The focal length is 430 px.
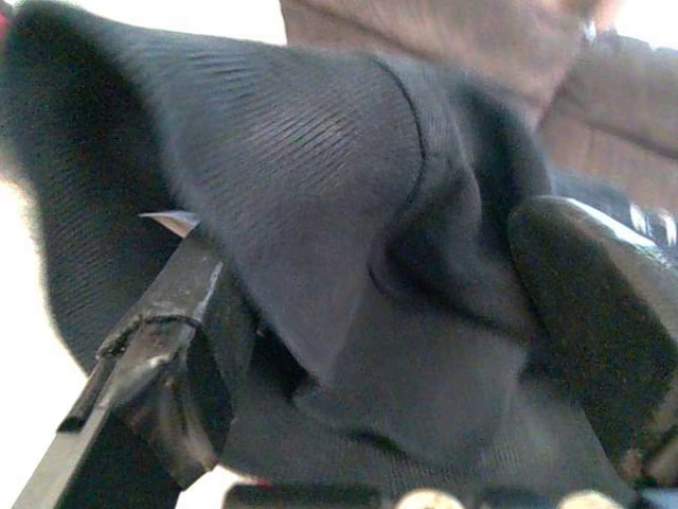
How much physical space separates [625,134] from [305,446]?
1.017 meters

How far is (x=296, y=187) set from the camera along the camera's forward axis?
0.234 ft

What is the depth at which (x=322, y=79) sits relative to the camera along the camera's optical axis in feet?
0.244

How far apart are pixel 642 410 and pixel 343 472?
5.8cm

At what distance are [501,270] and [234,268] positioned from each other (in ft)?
0.215

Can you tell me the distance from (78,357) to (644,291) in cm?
9.7

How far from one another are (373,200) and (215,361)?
4.6cm

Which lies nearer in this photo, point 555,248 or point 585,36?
point 555,248

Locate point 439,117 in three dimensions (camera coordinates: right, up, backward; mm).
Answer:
(22, 29, -94)

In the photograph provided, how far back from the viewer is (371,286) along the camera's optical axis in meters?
0.101

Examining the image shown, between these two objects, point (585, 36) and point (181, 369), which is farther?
point (585, 36)

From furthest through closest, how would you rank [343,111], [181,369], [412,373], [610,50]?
[610,50], [412,373], [343,111], [181,369]

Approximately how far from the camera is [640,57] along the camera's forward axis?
889 millimetres

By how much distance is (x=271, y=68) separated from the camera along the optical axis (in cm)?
6.8

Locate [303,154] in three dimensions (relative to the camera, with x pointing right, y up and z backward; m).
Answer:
(-0.006, 0.016, -0.072)

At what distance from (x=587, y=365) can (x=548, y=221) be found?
0.029 m

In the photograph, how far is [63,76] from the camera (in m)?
0.066

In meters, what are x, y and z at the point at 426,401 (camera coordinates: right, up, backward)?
(0.019, -0.033, -0.095)

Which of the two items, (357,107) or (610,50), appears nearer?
(357,107)

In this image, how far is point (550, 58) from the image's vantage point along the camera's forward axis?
932 mm

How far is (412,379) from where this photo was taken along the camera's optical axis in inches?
3.81

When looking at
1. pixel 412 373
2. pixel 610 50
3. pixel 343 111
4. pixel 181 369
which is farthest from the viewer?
pixel 610 50

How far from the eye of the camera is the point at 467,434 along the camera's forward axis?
3.62 inches
